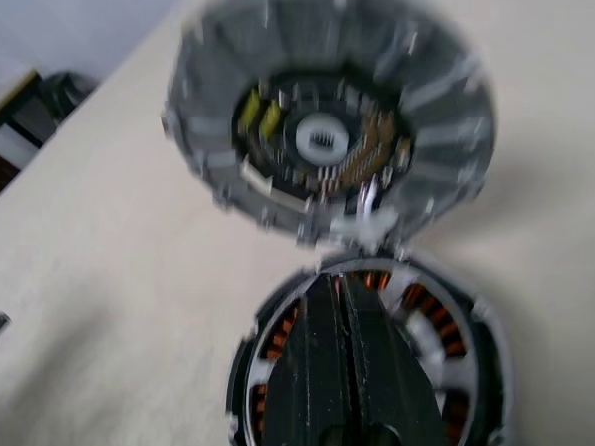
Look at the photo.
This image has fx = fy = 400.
Distance from camera to pixel 422,107: does it exceed 19 cm? Answer: no
Pixel 52,427 vs pixel 305,369, which is nearer the lens? Tell me briefly. Answer: Should be pixel 305,369.
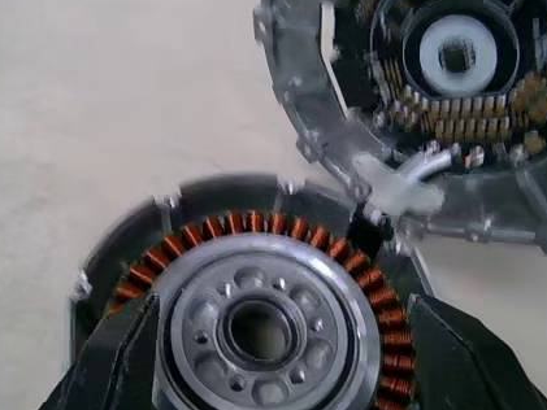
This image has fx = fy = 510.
Distance from camera to pixel 321,374: does it exceed 9 cm? Answer: yes
Pixel 48,188 vs pixel 205,301, which is nearer the lens? Tell me briefly. Answer: Should be pixel 205,301.
